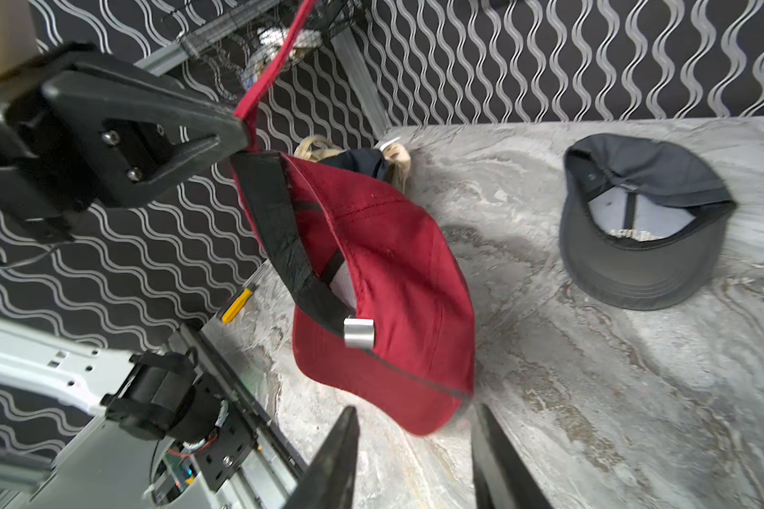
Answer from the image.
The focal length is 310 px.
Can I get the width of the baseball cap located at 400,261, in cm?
That'd be about 14.3 cm.
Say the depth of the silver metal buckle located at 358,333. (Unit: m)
It's roughly 0.237 m from the lens.
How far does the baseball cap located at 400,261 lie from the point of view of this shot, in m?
Roughly 0.258 m.
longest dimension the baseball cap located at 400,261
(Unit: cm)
Best guess, 25.5 cm.
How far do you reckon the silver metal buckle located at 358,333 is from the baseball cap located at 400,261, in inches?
About 2.4 in apart.
